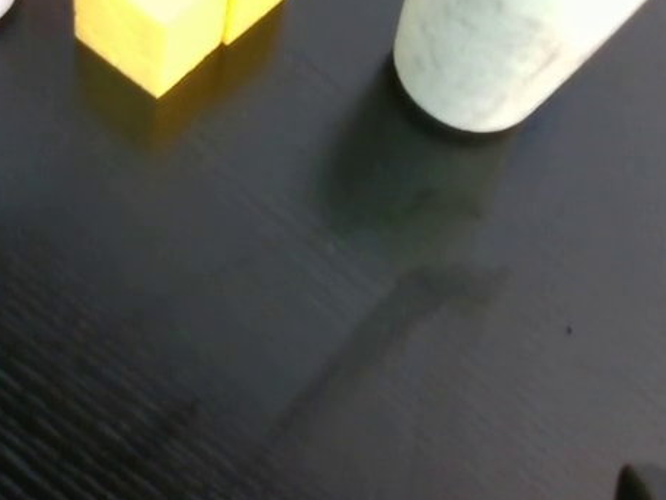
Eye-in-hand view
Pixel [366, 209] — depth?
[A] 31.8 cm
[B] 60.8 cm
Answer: A
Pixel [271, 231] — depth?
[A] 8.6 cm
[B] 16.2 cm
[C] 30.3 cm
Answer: C
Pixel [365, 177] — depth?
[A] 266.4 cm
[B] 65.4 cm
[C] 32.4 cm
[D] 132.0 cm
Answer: C
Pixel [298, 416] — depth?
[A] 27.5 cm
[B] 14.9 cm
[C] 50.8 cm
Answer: A
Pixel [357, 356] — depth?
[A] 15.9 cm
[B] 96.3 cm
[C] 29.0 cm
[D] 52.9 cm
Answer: C
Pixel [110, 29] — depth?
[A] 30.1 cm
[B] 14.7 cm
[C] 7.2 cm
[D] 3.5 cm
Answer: A
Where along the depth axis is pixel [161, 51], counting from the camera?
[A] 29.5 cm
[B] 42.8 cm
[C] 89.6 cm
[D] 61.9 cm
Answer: A
